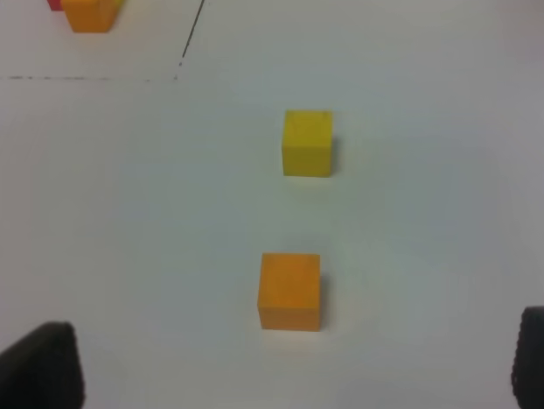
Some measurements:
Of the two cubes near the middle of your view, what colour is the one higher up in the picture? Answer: The higher cube is yellow.
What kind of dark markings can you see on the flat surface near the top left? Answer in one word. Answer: Lines
distance from camera to the yellow cube at pixel [309, 142]? I need it in cm. Return JSON. Answer: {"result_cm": 42.3}
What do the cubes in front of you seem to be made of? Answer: They seem to be made of smooth plastic or painted wood.
Find the depth of the orange cube at pixel [290, 290]. I need it in cm. Return JSON. Answer: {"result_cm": 35.0}
Please report the distance between the lens and the spot at pixel [449, 271]. I need it in cm. Return JSON. Answer: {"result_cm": 38.8}
